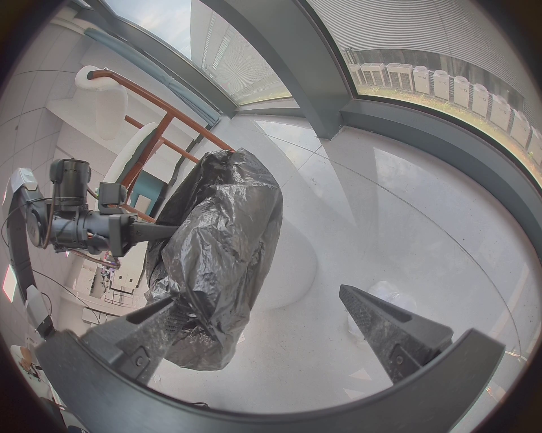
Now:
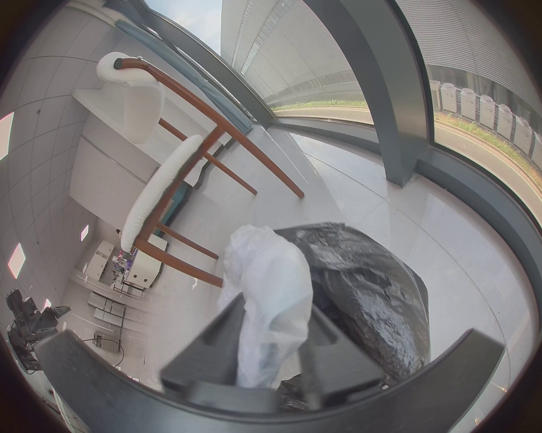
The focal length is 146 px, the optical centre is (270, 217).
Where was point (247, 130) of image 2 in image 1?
[215, 122]
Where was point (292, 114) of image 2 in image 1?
[254, 100]
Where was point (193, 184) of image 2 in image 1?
[168, 181]
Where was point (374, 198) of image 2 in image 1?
[306, 153]
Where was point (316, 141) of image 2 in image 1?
[267, 121]
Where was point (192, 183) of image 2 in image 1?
[166, 179]
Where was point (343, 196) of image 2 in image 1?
[282, 158]
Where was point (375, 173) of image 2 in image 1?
[308, 134]
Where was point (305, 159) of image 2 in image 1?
[257, 137]
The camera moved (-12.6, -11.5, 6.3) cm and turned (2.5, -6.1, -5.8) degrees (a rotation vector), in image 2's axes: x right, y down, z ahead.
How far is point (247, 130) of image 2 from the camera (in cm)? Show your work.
Match in image 1: (215, 122)
Lens distortion: too large to triangulate
Depth by eye ≈ 197.0 cm
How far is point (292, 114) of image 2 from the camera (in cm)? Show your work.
Match in image 1: (254, 100)
Lens distortion: too large to triangulate
Depth by eye ≈ 99.6 cm
